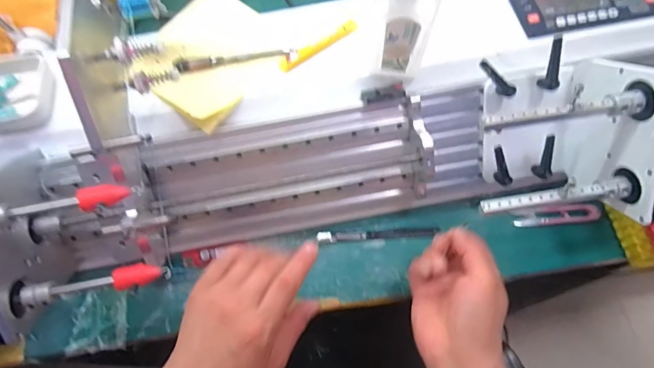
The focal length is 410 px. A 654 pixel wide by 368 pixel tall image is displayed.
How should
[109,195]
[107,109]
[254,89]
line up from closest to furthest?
[109,195], [107,109], [254,89]

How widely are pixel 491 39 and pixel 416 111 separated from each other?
0.417ft

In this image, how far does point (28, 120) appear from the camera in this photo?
0.409 m

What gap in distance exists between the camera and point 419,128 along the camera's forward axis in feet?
1.406

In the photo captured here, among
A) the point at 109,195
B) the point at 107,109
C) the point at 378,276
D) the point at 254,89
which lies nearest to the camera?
the point at 109,195

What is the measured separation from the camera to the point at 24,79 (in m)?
0.445

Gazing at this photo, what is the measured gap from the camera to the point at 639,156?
0.381 metres

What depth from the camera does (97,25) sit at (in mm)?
381

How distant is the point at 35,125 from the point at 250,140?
0.744 ft

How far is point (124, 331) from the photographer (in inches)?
18.48

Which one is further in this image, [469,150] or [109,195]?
[469,150]

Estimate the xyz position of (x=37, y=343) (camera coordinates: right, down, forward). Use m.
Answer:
(-0.332, 0.182, 0.462)

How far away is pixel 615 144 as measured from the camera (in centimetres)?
40.6

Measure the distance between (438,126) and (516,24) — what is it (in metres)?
0.146

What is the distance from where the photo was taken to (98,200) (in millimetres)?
337

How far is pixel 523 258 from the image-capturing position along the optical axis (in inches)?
19.38

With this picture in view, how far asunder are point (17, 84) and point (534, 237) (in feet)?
2.046

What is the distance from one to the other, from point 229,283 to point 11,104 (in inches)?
12.55

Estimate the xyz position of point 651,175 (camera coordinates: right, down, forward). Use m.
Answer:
(0.285, -0.008, 0.371)

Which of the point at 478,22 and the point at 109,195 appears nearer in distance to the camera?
the point at 109,195

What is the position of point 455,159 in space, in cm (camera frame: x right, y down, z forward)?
(14.9, -2.9, 48.3)

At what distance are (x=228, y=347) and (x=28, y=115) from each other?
31.4 cm

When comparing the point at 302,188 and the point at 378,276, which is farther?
the point at 378,276
